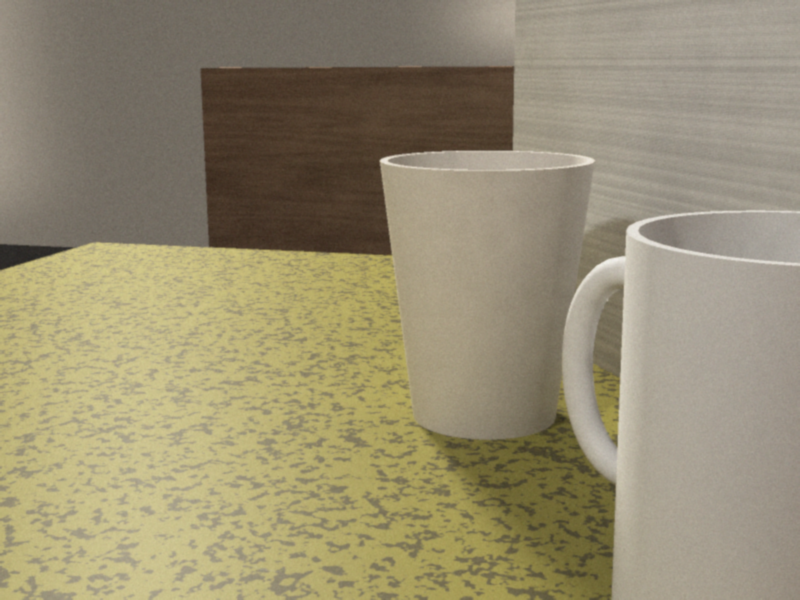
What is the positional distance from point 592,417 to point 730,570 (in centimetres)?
9.2

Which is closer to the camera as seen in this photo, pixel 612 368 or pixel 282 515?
pixel 282 515

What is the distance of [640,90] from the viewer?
1.602ft

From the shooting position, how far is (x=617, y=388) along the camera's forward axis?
1.670 feet

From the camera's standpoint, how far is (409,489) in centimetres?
39.2

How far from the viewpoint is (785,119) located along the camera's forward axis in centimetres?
39.6

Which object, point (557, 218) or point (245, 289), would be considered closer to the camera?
point (557, 218)

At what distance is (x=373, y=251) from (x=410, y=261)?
2.269 ft

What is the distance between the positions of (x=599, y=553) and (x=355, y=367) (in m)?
0.229

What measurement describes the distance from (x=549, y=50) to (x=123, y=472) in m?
0.317

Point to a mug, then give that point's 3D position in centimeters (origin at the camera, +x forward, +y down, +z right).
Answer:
(699, 405), at (25.7, 2.5, 7.2)

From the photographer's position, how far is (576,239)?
43.4cm

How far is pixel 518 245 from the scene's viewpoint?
0.415m

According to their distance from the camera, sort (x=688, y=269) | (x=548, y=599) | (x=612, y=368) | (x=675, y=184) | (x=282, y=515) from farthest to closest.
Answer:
(x=612, y=368), (x=675, y=184), (x=282, y=515), (x=548, y=599), (x=688, y=269)

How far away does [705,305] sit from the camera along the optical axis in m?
0.251

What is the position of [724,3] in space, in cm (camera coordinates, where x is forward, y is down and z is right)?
(42.5, -11.8, 13.0)

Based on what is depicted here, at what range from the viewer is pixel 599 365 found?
545 mm

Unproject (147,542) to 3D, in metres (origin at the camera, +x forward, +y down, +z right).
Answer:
(0.350, 0.080, -0.083)
